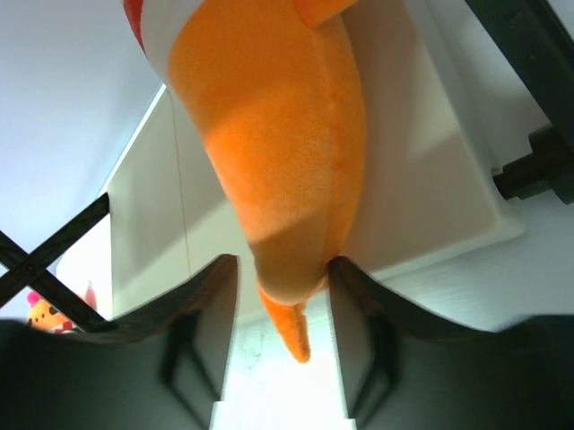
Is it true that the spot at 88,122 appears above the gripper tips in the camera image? yes
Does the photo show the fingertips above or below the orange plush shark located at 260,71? below
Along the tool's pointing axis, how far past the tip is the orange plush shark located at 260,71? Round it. 3 cm
